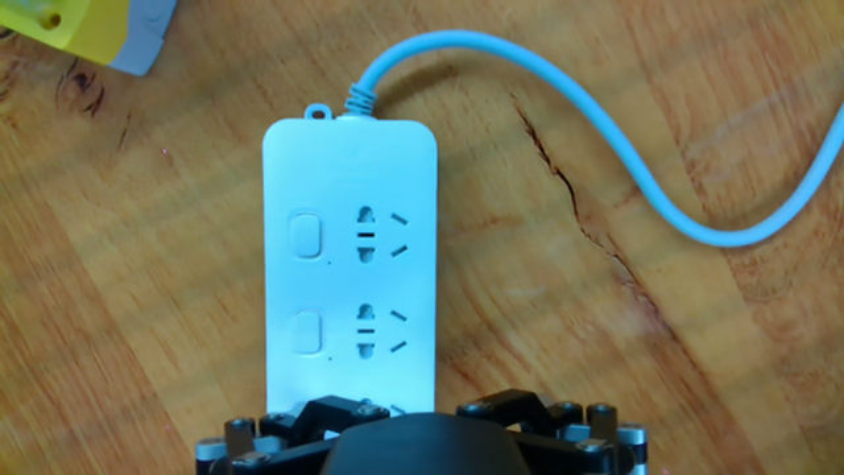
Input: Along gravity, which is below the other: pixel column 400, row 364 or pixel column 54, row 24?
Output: Pixel column 400, row 364
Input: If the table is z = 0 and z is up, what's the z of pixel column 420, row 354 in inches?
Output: 1.1 inches
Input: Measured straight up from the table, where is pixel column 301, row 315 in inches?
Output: 1.2 inches
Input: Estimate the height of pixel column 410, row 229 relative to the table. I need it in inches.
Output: 1.2 inches
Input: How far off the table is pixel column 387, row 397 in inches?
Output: 1.2 inches
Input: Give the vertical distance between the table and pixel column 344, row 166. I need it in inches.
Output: 1.2 inches
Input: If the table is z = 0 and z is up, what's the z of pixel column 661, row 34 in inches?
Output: 0.0 inches
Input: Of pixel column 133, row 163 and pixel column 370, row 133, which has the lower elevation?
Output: Pixel column 133, row 163
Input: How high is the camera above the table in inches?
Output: 11.2 inches
